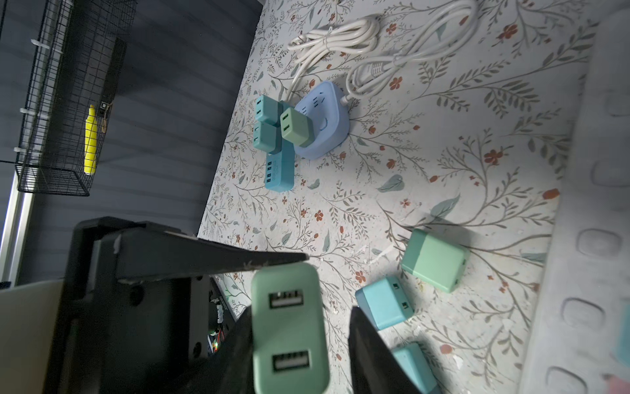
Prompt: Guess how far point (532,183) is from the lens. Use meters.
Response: Approximately 0.181 meters.

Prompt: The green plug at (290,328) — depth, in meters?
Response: Close to 0.076 meters.

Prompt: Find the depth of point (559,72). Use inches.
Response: Around 7.1 inches.

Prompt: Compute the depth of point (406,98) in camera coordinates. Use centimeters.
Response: Looks like 27.4 centimeters.

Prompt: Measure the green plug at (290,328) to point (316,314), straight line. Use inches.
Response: Looks like 0.4 inches.

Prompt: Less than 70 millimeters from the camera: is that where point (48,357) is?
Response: no

